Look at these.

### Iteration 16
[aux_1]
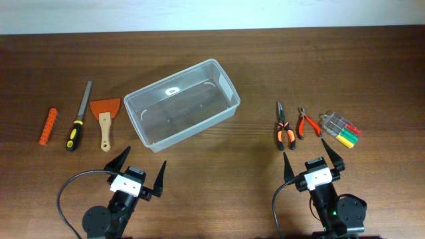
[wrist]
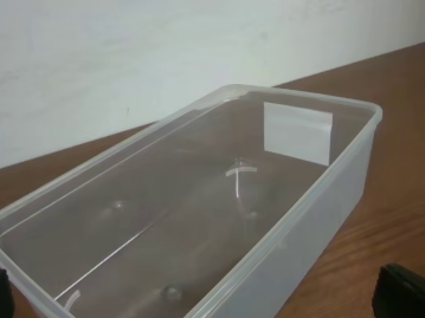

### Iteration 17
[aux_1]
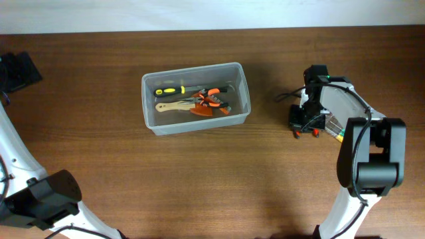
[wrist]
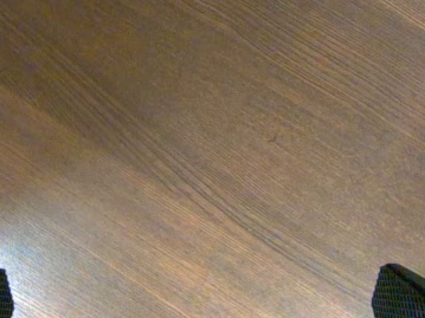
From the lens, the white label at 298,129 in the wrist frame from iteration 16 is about 42.9 cm away.
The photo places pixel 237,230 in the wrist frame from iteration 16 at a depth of 38.8 cm.
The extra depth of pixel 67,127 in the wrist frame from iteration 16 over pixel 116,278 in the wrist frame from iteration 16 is 24.5 cm.
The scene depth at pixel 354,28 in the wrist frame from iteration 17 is 39.7 cm.
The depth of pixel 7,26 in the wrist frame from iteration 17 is 40.7 cm.
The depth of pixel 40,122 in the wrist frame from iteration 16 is 57.3 cm.
